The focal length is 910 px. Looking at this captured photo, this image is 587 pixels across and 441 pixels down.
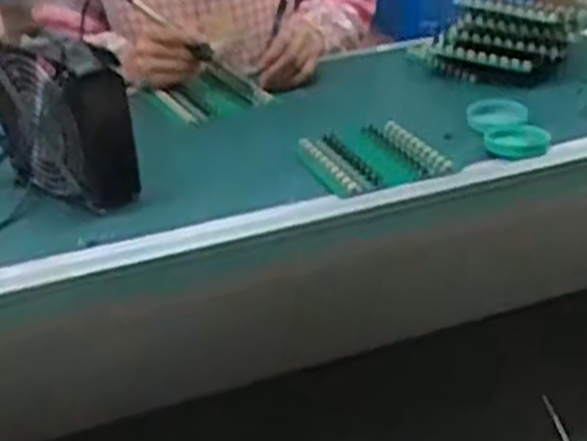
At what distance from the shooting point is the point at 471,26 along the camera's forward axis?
1141mm

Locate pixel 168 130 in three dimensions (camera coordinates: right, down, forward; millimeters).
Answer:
(-146, -106, 1077)

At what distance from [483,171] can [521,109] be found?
5.78 inches

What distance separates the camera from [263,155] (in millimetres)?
987

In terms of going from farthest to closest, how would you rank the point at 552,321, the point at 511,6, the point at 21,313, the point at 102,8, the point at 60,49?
the point at 102,8 → the point at 511,6 → the point at 60,49 → the point at 21,313 → the point at 552,321

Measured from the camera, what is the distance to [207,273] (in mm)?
818

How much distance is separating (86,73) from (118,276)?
18.6 centimetres

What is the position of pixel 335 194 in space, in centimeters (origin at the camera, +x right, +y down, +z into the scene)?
(4.2, -2.5, 90.3)

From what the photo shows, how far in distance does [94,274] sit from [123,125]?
153 mm

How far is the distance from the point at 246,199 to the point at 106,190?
149 millimetres

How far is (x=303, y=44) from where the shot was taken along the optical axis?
1.198m

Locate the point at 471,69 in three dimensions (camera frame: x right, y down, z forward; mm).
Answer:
(230, -194, 1159)

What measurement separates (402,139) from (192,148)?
0.243 metres

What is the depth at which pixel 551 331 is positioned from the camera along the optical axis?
614mm

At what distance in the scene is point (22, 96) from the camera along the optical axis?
89.4cm

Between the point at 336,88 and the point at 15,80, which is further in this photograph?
the point at 336,88

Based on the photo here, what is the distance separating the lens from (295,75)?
1147 mm

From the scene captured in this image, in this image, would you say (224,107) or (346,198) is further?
(224,107)

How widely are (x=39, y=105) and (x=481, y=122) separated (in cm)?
47.5

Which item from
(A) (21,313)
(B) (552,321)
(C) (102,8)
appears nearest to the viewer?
(B) (552,321)

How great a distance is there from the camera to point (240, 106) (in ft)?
3.633

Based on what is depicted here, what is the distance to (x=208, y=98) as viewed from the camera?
3.715ft
